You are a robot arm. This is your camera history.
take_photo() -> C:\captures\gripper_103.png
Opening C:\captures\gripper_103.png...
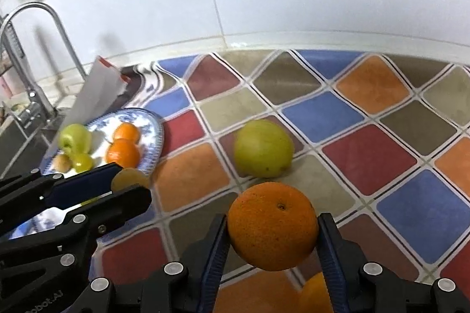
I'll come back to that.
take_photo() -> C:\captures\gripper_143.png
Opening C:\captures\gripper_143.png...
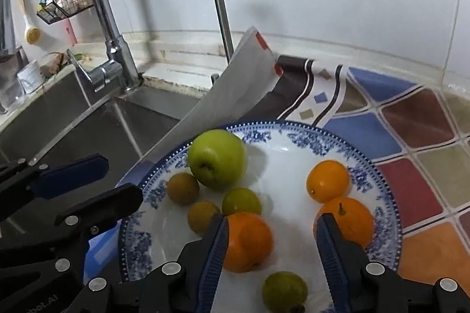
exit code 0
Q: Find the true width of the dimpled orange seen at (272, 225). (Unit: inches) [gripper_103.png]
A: ~1.5 inches
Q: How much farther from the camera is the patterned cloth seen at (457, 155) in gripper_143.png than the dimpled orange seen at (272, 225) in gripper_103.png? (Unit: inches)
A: 4.7 inches
